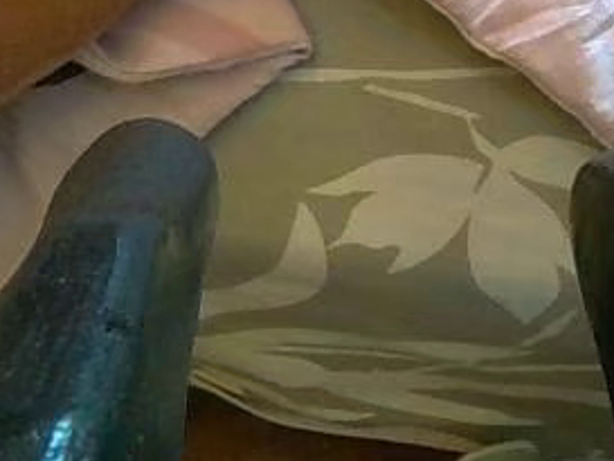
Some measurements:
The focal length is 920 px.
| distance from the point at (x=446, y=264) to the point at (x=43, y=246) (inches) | 7.9 |
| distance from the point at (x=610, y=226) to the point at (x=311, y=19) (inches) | 6.5 |
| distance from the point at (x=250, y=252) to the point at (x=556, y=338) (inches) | 3.9 |
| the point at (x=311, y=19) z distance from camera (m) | 0.242 |
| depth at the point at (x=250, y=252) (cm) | 27.2 |
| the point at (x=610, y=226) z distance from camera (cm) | 9.0 |
